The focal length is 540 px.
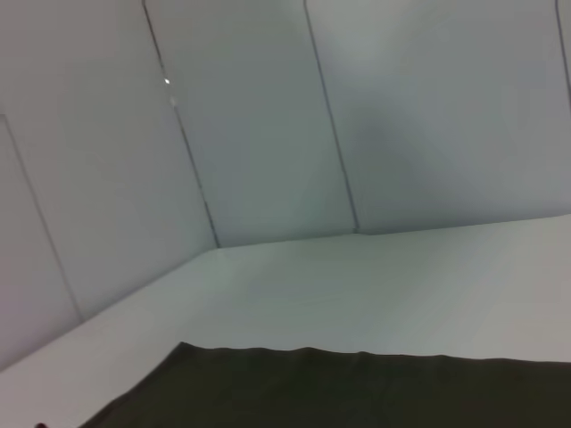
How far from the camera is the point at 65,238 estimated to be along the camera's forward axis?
3.233 ft

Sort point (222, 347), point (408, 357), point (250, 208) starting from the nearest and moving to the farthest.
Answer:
1. point (408, 357)
2. point (222, 347)
3. point (250, 208)

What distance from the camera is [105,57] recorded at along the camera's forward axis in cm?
108.7

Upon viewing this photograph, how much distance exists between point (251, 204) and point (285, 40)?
361 millimetres

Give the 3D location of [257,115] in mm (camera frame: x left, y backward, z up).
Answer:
(67, -1099, 204)

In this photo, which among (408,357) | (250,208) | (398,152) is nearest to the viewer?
(408,357)

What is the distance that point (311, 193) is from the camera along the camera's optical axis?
1.09m

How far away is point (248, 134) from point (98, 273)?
405mm

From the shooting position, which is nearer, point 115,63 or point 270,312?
point 270,312

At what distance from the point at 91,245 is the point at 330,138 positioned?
495mm

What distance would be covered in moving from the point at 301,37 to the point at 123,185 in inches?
17.97

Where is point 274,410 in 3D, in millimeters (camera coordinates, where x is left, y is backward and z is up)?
(16, -536, -193)

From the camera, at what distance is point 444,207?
3.126 ft

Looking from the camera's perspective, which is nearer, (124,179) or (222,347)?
(222,347)

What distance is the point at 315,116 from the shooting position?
3.368 feet

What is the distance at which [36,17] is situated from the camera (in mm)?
974

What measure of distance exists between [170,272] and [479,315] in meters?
0.73

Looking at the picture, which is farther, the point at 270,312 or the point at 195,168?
the point at 195,168

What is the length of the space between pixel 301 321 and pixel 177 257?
537 millimetres

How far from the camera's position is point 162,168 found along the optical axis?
1182 millimetres

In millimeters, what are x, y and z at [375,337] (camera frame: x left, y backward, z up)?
(-98, -631, -142)

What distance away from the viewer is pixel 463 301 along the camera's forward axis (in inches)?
26.04

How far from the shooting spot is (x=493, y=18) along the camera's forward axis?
810 mm
